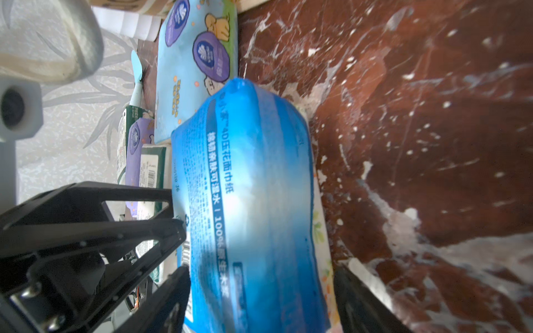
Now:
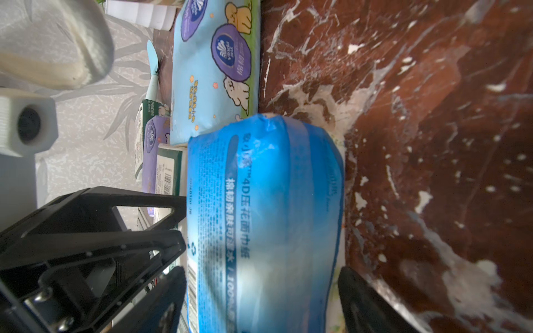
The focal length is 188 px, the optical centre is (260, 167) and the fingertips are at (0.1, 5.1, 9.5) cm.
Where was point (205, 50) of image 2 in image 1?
[187, 53]
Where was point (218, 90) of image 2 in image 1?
[199, 87]
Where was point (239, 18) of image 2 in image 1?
[218, 28]
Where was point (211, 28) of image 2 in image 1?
[192, 34]
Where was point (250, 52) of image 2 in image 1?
[228, 57]
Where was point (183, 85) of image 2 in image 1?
[167, 86]
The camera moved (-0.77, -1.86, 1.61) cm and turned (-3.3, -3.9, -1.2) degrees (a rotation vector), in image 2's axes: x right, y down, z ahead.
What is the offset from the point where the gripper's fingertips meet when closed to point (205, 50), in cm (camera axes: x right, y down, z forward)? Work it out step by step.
Same point in image 1: (187, 53)
Lens distortion: small, but non-square pixels can throw off triangulation
Estimated depth ≈ 14.8 cm
Right of the camera ≈ -4.3 cm
Down from the camera ≈ -8.6 cm
From the fingertips = (right, down, depth) - fingertips = (-4.3, -8.6, 14.8) - (0.1, 5.1, 9.5) = (-4.4, -13.7, 5.3) cm
Is that point where the fingertips would close? no
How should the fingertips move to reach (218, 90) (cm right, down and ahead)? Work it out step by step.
Same point in image 1: (199, 87)
Lens distortion: small, but non-square pixels can throw off triangulation
Estimated depth ≈ 14.9 cm
Right of the camera ≈ -3.3 cm
Down from the camera ≈ -5.7 cm
From the fingertips = (right, down, depth) - fingertips = (-3.3, -5.7, 14.9) - (0.1, 5.1, 9.5) = (-3.4, -10.8, 5.4) cm
Is that point where the fingertips would close? no
